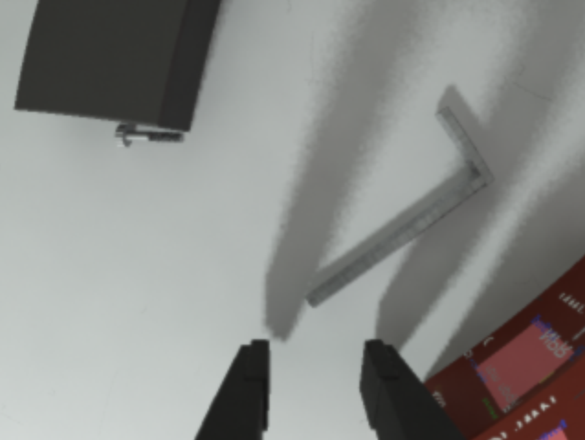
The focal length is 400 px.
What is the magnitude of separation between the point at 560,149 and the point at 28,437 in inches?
9.64

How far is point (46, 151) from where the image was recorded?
0.115 meters

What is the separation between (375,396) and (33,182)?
128 mm

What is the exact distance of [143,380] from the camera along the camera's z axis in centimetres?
12.5

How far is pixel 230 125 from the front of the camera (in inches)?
4.31

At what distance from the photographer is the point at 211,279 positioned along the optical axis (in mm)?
117

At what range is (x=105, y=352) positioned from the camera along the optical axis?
12.5 cm

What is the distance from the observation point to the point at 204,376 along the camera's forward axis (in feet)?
0.404

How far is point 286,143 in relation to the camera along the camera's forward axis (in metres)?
0.109

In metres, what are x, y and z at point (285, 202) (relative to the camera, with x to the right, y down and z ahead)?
(-0.002, -0.005, 0.112)

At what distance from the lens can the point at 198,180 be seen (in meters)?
0.113

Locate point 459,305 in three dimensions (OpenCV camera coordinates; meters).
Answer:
(0.051, 0.025, 0.112)
